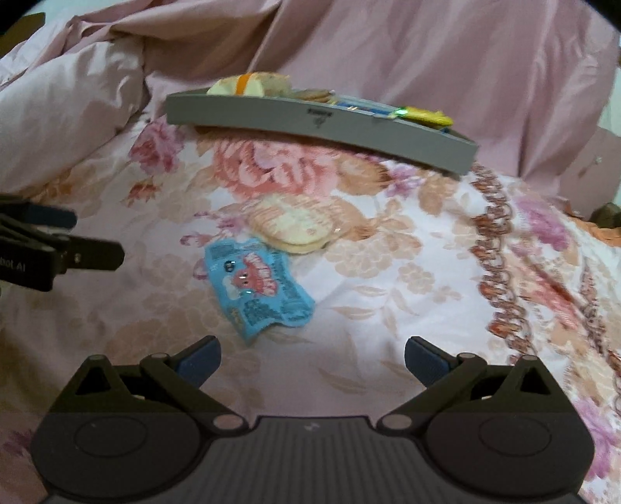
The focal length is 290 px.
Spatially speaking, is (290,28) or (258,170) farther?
(290,28)

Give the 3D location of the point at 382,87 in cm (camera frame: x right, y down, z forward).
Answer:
(12.8, -34.2, 44.8)

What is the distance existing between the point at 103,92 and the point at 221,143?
22.1 centimetres

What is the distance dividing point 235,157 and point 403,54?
384 millimetres

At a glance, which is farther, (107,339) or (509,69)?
(509,69)

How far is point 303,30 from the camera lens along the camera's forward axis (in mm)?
415

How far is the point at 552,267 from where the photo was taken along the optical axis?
242 millimetres

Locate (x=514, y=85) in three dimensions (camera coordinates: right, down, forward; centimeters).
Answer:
(42.8, -39.6, 40.3)

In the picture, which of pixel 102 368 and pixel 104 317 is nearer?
pixel 102 368

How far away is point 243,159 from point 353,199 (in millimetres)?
126

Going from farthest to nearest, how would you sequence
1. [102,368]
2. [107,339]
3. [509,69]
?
[509,69] > [107,339] > [102,368]

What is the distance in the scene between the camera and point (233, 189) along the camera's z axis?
0.943 ft

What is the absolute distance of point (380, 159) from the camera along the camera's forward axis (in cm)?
26.9

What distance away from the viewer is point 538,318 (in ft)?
0.676

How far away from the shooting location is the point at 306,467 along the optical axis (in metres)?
0.043

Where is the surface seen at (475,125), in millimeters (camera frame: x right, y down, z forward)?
(340, -304, 478)

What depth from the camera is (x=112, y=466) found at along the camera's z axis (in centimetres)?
3.4

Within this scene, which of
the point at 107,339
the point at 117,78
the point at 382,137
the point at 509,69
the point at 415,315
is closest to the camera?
the point at 107,339

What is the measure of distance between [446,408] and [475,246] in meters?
0.261

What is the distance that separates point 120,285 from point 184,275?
52 millimetres

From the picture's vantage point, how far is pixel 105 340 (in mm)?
147

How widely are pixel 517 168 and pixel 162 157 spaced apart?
27.01 inches

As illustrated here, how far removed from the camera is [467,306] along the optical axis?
0.707 ft
